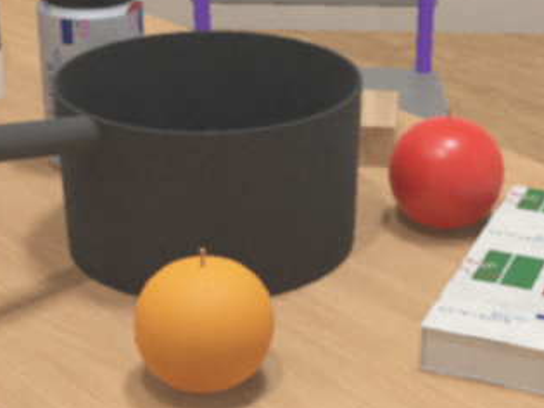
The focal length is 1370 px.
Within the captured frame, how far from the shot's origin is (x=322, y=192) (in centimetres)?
85.5

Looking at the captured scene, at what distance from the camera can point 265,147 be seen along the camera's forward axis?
81.6 cm

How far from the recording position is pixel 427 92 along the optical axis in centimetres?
225.8

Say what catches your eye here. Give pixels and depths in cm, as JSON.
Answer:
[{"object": "pot", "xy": [175, 178], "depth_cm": 81.9}]

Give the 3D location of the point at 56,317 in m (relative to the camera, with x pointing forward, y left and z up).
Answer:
(0.843, 0.130, -0.068)

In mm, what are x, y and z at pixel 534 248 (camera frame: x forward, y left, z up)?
(858, -167, -28)

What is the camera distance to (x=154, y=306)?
0.735 meters

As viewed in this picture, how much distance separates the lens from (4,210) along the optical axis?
3.225 feet

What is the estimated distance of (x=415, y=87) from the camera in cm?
228.1

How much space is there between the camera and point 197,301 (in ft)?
2.383

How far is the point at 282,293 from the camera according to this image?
865 mm
